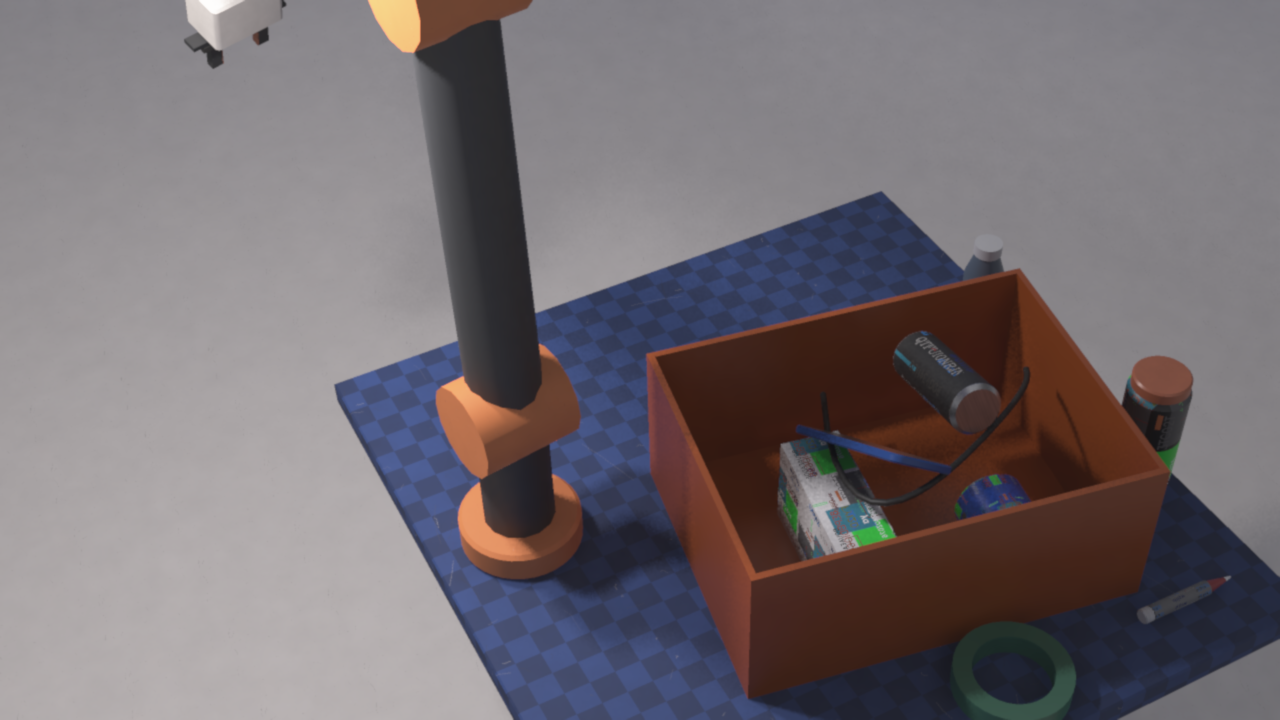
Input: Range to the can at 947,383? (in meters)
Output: The can at 947,383 sits about 1.60 m away.
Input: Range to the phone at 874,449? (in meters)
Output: The phone at 874,449 sits about 1.53 m away.
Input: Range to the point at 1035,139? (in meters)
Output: The point at 1035,139 sits about 3.68 m away.
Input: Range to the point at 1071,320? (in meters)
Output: The point at 1071,320 sits about 3.26 m away.
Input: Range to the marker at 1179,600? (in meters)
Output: The marker at 1179,600 sits about 1.62 m away.
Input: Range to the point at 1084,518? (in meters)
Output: The point at 1084,518 sits about 1.53 m away.
